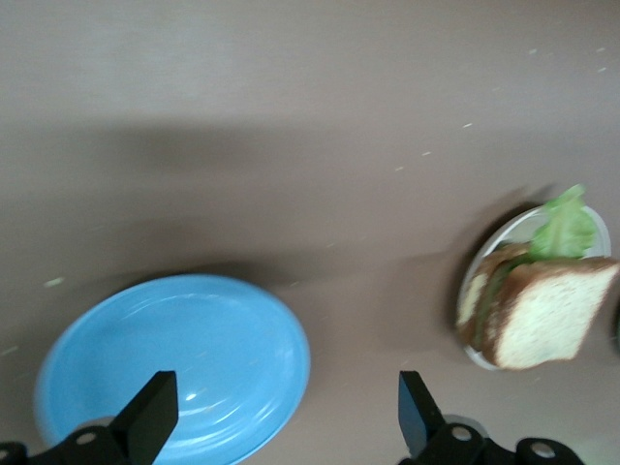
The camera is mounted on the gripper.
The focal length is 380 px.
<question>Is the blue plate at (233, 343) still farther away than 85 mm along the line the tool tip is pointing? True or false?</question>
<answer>true</answer>
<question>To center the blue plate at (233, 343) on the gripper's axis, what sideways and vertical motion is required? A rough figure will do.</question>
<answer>58 mm left, 44 mm down</answer>
